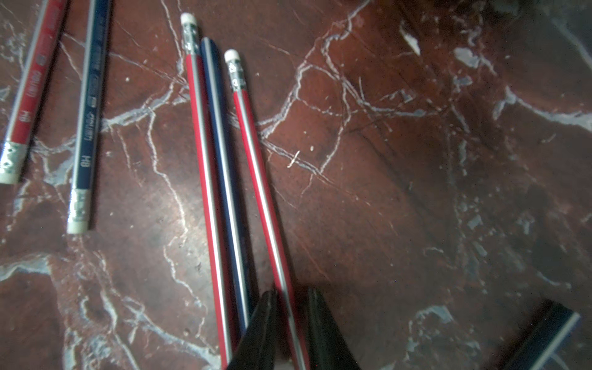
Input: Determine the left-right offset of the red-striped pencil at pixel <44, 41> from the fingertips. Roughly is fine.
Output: Left: 0.13 m
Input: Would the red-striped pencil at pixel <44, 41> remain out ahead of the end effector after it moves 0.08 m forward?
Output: No
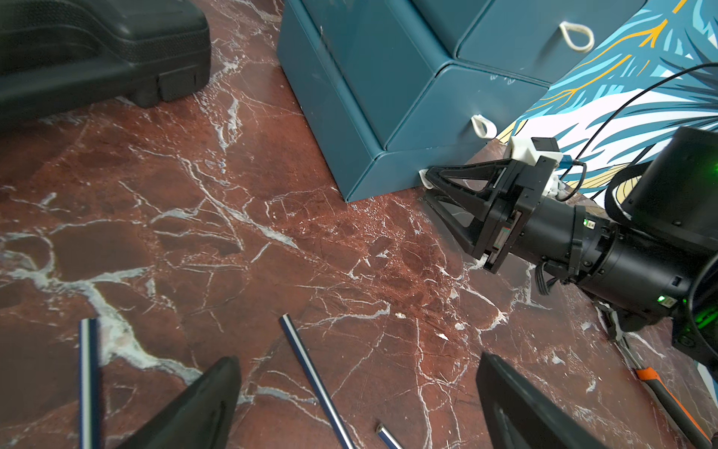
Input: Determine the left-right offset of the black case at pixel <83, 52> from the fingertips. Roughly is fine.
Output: Left: 0.19 m
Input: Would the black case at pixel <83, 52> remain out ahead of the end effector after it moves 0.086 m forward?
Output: Yes
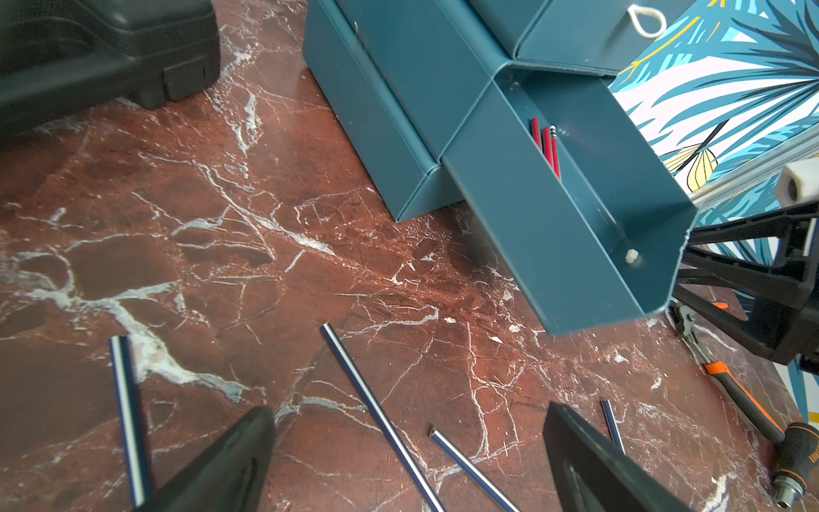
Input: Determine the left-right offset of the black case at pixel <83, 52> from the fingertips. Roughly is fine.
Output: Left: 0.20 m
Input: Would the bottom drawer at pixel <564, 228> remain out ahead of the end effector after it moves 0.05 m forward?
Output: Yes
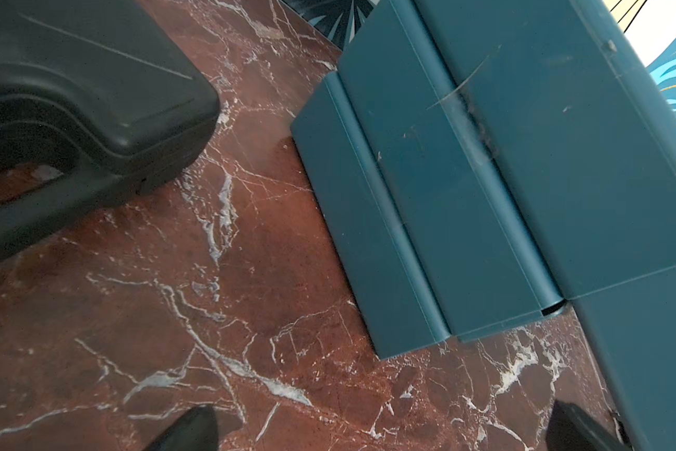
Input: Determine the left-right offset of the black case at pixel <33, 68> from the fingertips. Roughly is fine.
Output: Left: 0.15 m
